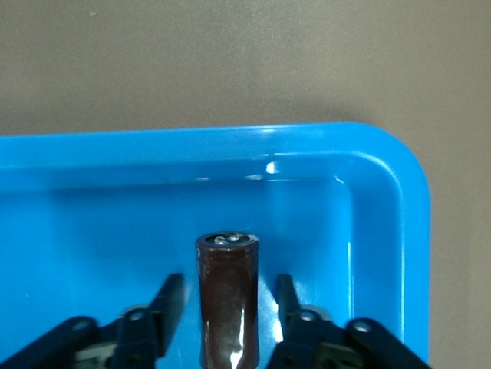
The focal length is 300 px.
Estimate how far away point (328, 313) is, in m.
0.152
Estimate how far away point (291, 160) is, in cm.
12.5
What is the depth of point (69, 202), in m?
0.148
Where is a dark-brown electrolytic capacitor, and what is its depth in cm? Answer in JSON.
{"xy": [227, 296], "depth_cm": 12.7}
